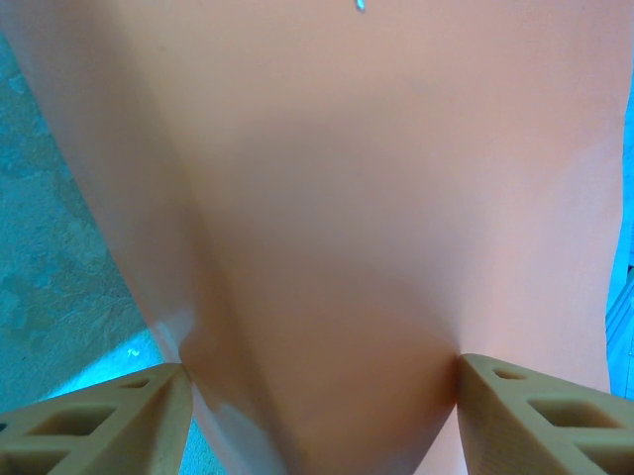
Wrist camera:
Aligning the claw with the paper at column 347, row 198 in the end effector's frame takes 8 mm right and 38 mm up.
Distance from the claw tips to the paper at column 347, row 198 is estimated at 44 mm.
